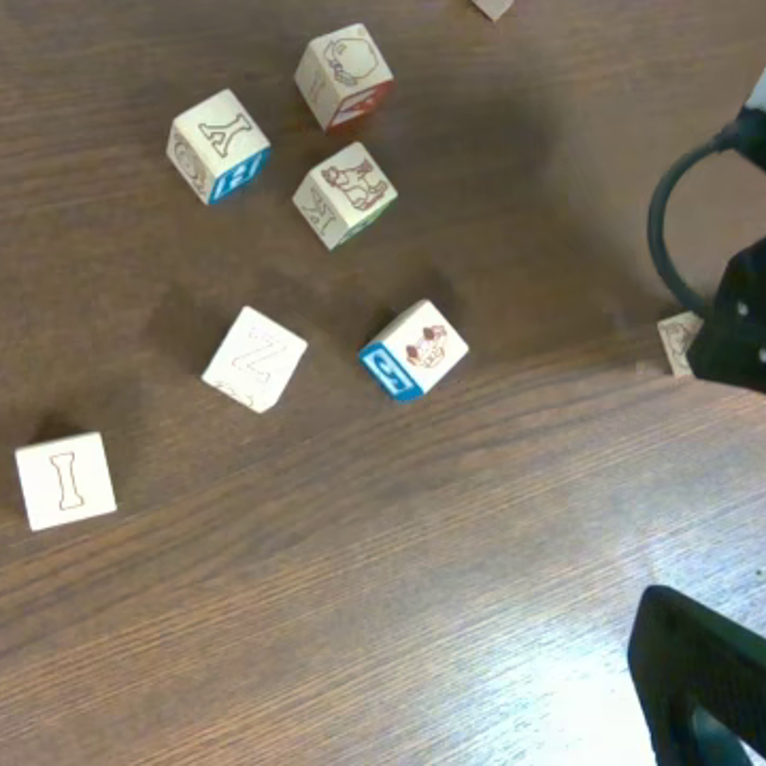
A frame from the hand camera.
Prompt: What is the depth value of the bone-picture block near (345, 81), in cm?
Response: The depth is 30.9 centimetres.

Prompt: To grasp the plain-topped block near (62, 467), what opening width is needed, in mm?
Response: Just about 29 millimetres.

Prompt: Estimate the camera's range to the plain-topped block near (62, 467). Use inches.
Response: 9.8 inches or so.

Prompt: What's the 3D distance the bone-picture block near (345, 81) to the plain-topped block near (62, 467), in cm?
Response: Just about 20.6 centimetres.

